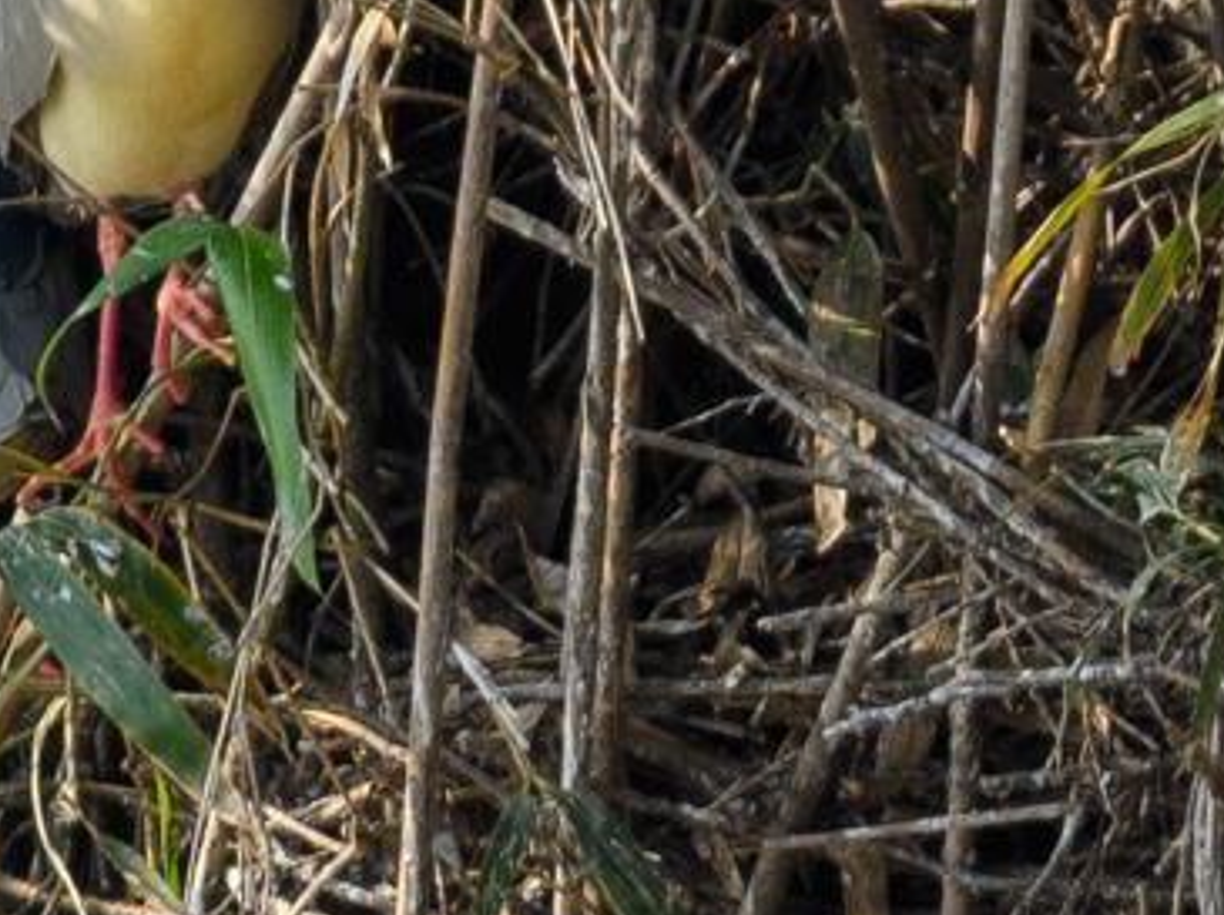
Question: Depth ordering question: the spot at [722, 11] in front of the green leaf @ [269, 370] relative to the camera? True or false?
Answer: false

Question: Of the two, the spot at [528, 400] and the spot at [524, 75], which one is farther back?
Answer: spot at [528, 400]

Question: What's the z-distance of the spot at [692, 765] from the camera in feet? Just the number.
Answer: 11.5

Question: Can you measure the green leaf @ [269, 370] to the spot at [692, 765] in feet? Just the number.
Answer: 2.1

